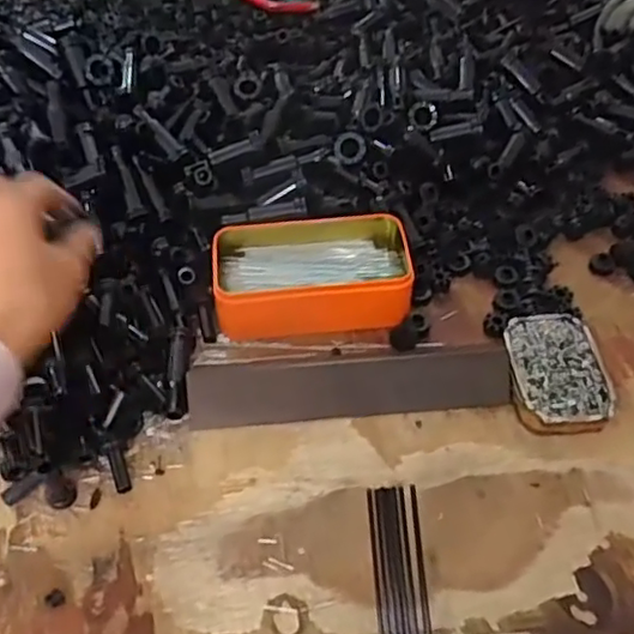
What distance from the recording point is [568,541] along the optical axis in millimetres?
424

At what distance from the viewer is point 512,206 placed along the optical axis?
1.902ft

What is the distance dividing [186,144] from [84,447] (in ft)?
0.855

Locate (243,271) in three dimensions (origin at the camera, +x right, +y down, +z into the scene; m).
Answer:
(-0.057, -0.035, 0.548)

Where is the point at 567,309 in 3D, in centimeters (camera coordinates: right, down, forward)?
(18.2, -0.5, 52.1)

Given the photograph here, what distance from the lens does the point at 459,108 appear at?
2.056ft

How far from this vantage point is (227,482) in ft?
1.483

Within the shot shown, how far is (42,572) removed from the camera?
41.1cm

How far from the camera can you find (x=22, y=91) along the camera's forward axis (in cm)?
59.4

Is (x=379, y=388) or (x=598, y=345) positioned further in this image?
(x=598, y=345)

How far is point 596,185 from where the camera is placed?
61.2cm

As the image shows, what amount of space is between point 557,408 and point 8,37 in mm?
539

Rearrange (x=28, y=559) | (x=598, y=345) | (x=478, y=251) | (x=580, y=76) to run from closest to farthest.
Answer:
(x=28, y=559) < (x=598, y=345) < (x=478, y=251) < (x=580, y=76)

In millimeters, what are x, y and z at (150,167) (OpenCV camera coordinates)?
(-138, -124, 584)

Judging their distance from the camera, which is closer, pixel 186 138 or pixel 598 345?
pixel 598 345

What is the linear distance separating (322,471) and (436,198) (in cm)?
25.3

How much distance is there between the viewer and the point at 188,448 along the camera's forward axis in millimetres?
465

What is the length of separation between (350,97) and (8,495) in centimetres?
41.7

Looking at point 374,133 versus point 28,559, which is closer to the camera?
point 28,559

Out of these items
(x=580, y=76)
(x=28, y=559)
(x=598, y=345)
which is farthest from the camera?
(x=580, y=76)

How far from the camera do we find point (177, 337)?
50.3 cm

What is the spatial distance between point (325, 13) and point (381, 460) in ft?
1.735

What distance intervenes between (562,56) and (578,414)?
381 millimetres
